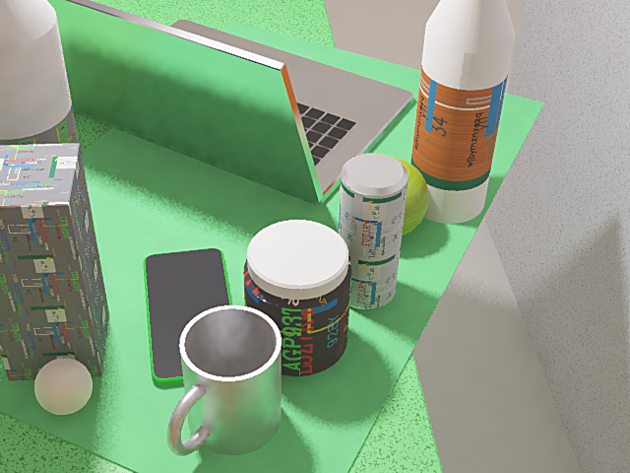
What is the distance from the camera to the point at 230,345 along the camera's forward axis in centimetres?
72.8

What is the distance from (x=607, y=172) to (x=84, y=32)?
0.721 meters

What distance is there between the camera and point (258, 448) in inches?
27.98

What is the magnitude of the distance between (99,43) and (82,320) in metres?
0.282

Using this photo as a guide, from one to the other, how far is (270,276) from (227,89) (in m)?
0.197

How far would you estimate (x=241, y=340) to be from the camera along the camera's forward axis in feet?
2.373

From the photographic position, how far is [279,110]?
2.637ft

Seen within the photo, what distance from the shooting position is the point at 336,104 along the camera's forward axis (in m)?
1.035

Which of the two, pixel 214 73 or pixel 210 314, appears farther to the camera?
pixel 214 73

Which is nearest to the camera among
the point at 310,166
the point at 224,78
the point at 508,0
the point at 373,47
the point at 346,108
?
the point at 224,78

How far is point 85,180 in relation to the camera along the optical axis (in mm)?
711

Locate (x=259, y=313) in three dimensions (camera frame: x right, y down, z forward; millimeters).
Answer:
(-41, 57, 698)

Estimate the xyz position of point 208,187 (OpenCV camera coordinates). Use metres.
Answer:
(-0.106, -0.048, 0.942)

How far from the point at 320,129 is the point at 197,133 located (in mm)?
142

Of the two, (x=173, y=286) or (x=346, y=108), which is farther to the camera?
(x=346, y=108)

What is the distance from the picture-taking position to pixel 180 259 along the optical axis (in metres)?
0.852

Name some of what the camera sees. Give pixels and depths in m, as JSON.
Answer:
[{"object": "jar", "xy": [301, 292], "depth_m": 0.699}, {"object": "phone", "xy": [178, 302], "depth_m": 0.812}]

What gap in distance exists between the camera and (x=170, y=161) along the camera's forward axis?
3.194 feet
